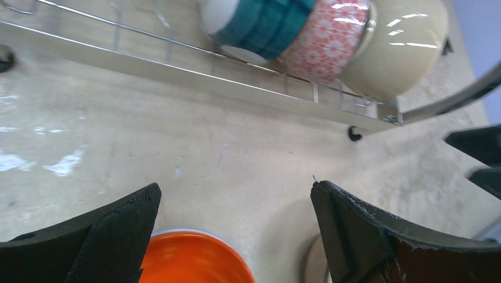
Give the along-axis distance from the fingertip plane to the teal bowl at column 266, row 26. In centimeters, please. Leave out the unit. 9.4
Sideways move to line up with the teal bowl at column 266, row 26, please. In centimeters, please. Leave out the unit. Positive means left. -1.6
How far must the fingertips go to be at the orange bowl at column 195, row 259, in centimeters? Leave out the unit. 7.2
whats the distance to the pink-patterned bowl at column 331, row 38 from the gripper fingers
In centimeters, please. Leave out the unit. 13.4
Distance of the cream bowl at column 396, row 47 from the gripper fingertips, in centimeters? Leave out the unit. 19.1
